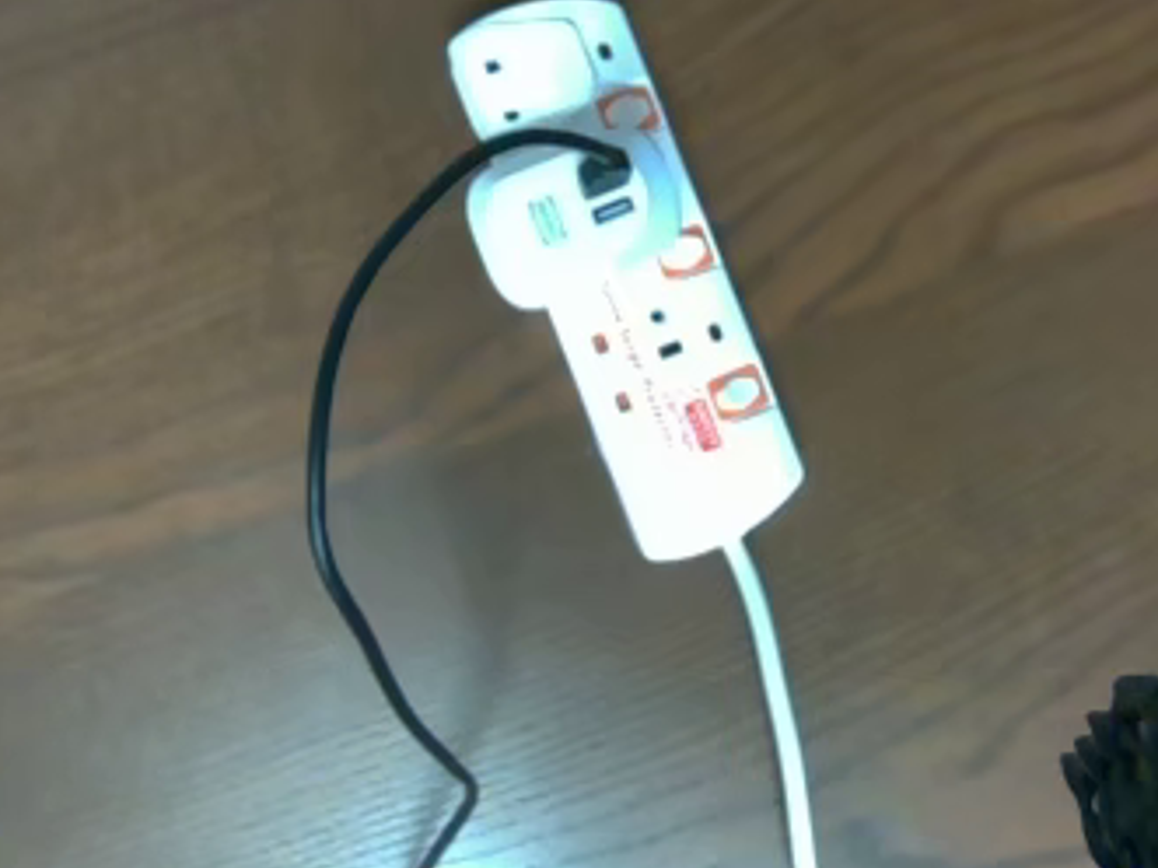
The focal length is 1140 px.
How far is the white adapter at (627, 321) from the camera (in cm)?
41.0
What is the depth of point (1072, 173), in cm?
42.7
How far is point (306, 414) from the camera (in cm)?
44.0
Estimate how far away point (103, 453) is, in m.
0.443
